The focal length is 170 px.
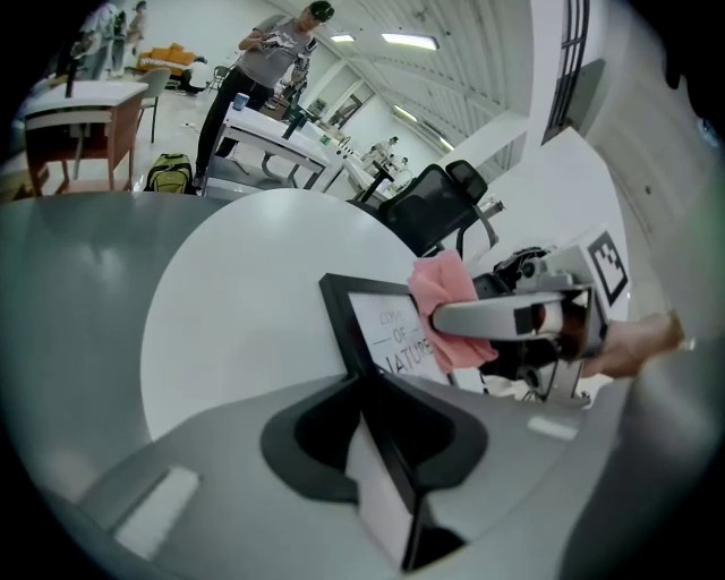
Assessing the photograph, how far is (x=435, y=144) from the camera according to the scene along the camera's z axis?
13.219 feet

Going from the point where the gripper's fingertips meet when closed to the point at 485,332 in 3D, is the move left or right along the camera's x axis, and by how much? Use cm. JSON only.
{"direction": "right", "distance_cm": 8.0}

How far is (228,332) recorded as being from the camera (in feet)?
0.25

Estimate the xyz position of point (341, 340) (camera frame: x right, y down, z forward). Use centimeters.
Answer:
(-1.8, 3.8, 12.1)

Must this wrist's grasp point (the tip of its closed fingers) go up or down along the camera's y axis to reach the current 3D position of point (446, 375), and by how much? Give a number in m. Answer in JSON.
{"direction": "down", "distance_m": 0.062}

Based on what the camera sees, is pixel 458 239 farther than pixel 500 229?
No

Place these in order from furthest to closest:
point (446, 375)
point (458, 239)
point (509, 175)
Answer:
1. point (509, 175)
2. point (458, 239)
3. point (446, 375)

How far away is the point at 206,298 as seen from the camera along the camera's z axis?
0.249ft

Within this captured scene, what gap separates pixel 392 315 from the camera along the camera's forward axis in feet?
0.59

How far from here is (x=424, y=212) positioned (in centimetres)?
117.3

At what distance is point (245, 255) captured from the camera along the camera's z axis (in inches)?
4.20

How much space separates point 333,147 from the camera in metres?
2.95

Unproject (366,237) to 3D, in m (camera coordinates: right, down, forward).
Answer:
(0.000, -0.083, 0.268)

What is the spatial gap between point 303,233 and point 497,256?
2.61 metres

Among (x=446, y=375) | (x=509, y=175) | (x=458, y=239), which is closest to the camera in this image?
(x=446, y=375)

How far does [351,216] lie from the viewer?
0.886ft

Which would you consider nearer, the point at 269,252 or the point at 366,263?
the point at 269,252

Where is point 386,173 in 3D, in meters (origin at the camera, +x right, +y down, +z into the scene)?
(0.125, -0.697, 0.918)

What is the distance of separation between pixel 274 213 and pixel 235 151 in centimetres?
261.2

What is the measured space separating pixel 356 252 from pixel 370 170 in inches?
194.33

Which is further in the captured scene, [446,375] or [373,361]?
[446,375]

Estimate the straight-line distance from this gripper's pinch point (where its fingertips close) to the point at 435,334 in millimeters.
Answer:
59

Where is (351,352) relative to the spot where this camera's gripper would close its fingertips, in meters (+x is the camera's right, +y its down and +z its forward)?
(-0.018, -0.009, 0.004)

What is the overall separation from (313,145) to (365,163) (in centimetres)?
391.7

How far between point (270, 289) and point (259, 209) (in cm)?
8.7

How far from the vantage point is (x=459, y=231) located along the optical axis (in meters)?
1.21

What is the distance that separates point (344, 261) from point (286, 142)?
3.487 ft
